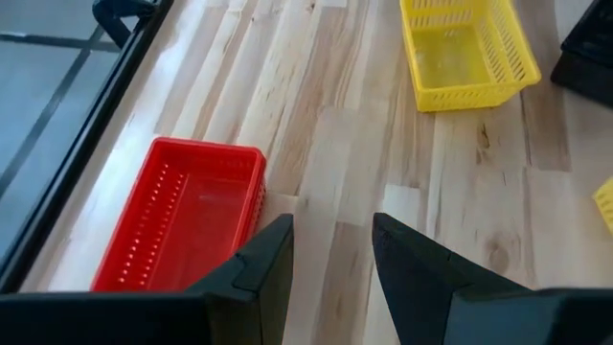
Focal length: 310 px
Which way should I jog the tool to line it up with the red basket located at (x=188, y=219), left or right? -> Hmm, left.
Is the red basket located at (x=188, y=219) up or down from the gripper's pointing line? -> Go down.
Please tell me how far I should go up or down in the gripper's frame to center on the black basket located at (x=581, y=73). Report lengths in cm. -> Move 4.6 cm up.
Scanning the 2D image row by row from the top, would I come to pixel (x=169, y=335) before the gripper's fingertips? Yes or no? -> No.
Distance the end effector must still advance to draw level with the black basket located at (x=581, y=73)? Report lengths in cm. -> Looks like 24.2 cm.
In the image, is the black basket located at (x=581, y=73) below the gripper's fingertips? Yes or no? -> No.
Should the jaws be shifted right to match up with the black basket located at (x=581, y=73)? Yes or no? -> Yes
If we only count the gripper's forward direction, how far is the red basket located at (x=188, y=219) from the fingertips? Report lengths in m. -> 0.195 m from the fingertips.
